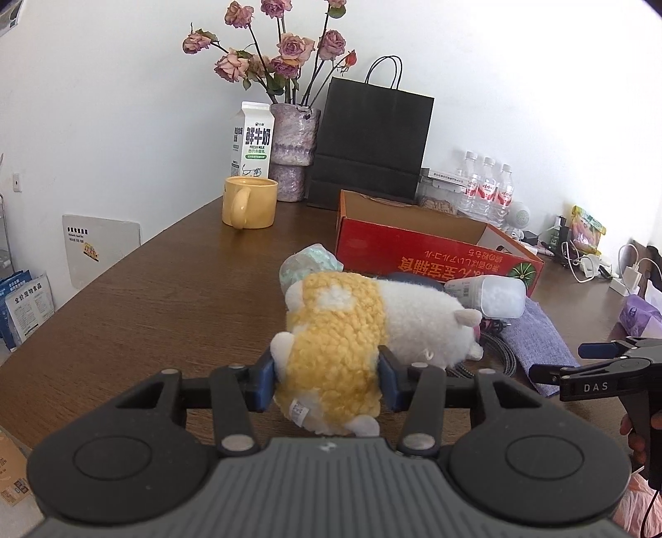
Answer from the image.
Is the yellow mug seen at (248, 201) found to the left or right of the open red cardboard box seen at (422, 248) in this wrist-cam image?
left
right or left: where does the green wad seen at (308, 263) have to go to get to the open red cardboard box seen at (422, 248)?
right
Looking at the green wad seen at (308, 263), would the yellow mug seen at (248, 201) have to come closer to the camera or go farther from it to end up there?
closer
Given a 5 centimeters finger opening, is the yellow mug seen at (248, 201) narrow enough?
No.
